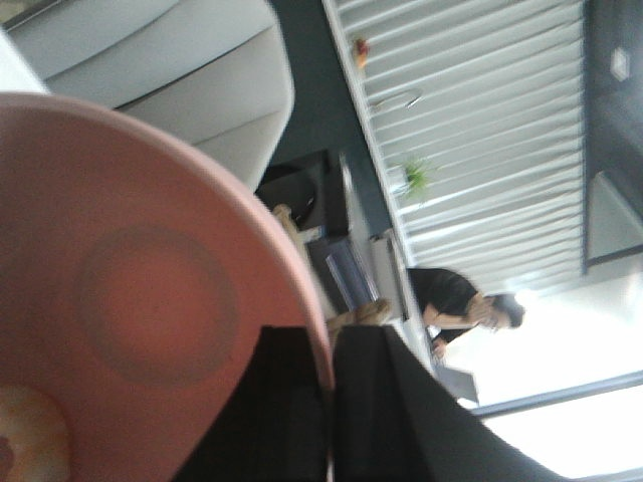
lens-to-surface at (41,19) distance - 77.3 cm
lens-to-surface at (387,332) distance - 11.0 cm
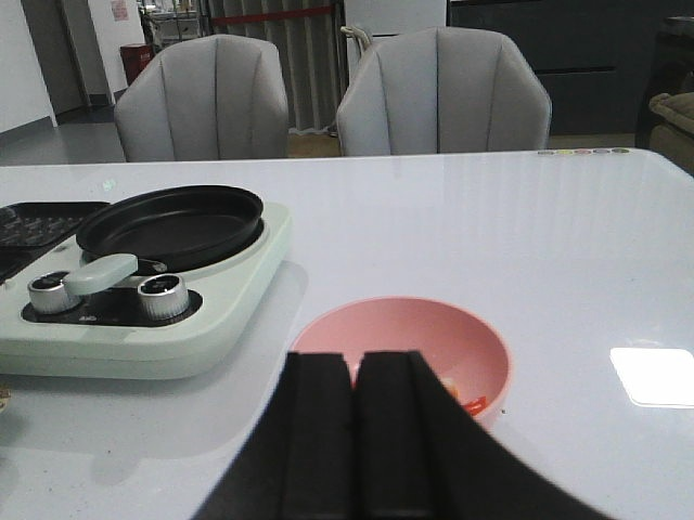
lens-to-surface at (218,449) distance - 34.5 cm
lens-to-surface at (270,403) distance - 9.3 cm
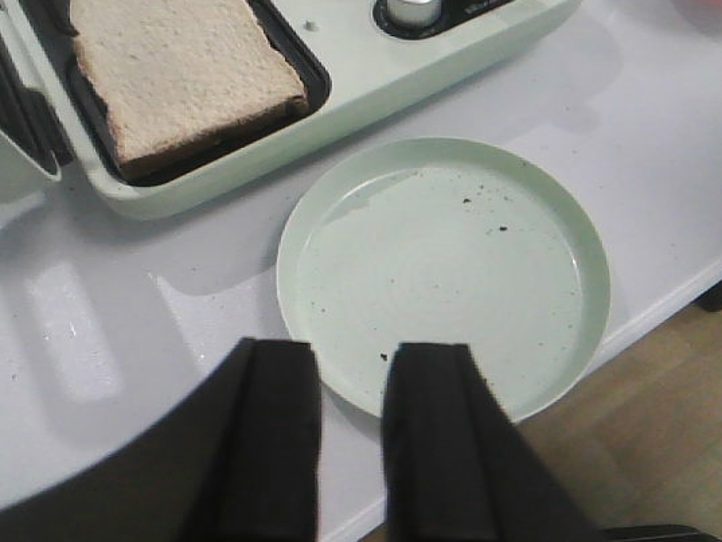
lens-to-surface at (252,396) distance - 9.7 cm
lens-to-surface at (100,183) distance - 35.1 cm
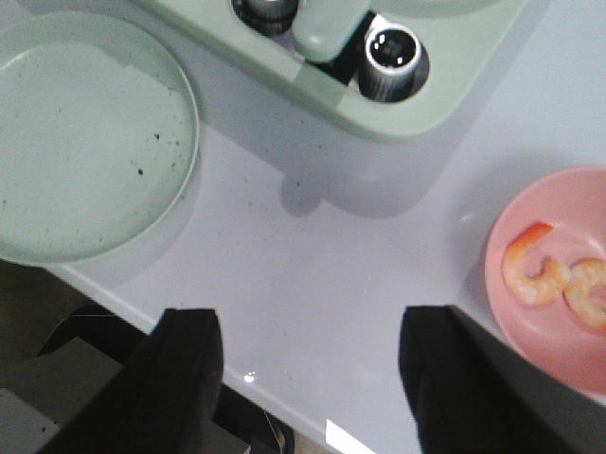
lens-to-surface at (335,164) distance - 33.9 cm
lens-to-surface at (402,130) distance - 28.2 cm
